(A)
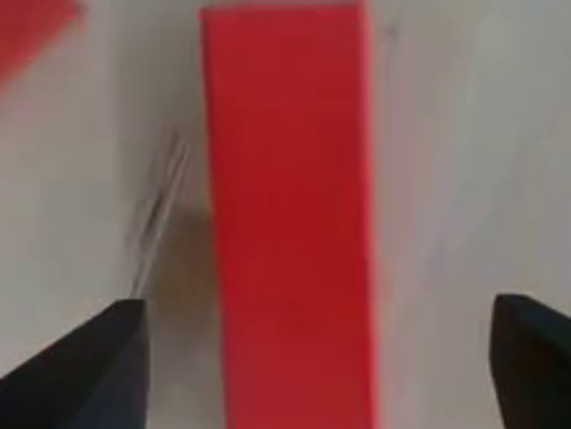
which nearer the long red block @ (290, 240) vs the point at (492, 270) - The long red block @ (290, 240).
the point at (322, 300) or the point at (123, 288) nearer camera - The point at (322, 300).
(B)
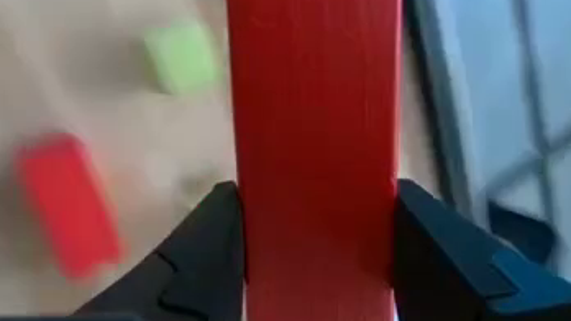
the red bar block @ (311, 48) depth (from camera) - 0.085 meters.
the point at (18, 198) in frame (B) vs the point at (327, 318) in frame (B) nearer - The point at (327, 318) in frame (B).
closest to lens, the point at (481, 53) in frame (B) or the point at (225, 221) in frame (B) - The point at (225, 221) in frame (B).
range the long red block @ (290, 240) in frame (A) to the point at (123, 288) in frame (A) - 0.043 meters.
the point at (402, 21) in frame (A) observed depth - 0.159 meters.
